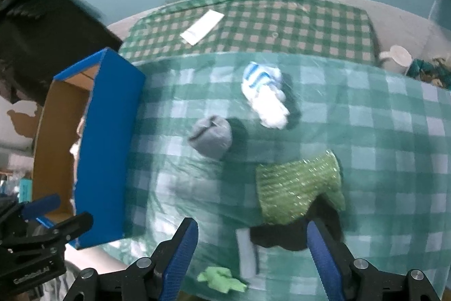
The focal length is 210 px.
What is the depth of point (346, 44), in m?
0.594
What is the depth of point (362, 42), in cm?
57.1
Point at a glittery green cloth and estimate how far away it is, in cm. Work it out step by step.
Position in the image: (294, 187)
Endpoints: (257, 198), (341, 180)
Span in the image = √((341 − 257)² + (198 − 180)²) = 86 px
True span ≈ 10.9 cm
Depth = focal length × true span / span in the image = 210 × 10.9 / 86 = 26.6 cm
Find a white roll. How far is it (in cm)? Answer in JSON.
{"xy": [245, 251], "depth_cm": 26.1}
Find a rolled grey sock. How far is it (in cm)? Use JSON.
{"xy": [212, 137], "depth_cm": 24.5}
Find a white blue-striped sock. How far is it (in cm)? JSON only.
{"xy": [266, 96], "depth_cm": 24.1}
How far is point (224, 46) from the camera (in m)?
0.666
